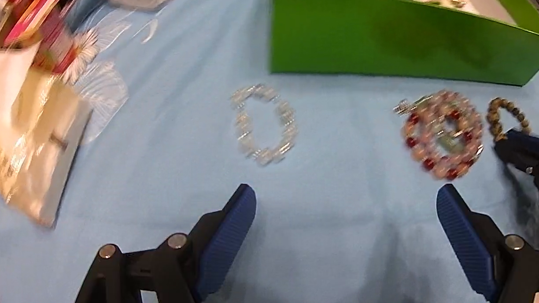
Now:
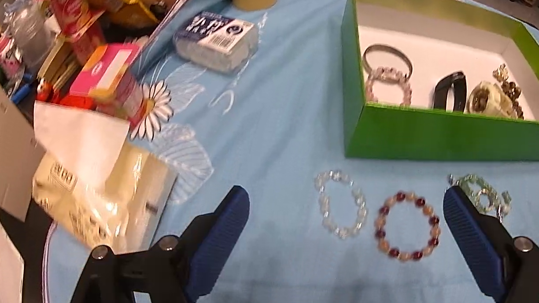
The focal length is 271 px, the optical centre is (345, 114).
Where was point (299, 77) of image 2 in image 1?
[226, 2]
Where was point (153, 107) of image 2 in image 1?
[81, 52]
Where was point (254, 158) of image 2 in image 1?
[168, 81]
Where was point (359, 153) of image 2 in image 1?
[288, 66]
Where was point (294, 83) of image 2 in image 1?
[220, 7]
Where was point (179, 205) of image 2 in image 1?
[92, 141]
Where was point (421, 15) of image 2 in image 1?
out of view
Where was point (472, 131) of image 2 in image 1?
[418, 26]
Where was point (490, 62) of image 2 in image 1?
out of view
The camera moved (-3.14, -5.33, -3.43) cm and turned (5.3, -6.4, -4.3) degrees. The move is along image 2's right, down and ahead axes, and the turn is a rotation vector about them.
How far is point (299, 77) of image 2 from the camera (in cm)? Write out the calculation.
Same point in image 1: (226, 2)
Lens distortion: too large to triangulate
Estimated depth ≈ 28.0 cm
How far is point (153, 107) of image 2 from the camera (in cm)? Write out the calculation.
Same point in image 1: (81, 52)
Lens distortion: too large to triangulate
Estimated depth ≈ 22.1 cm
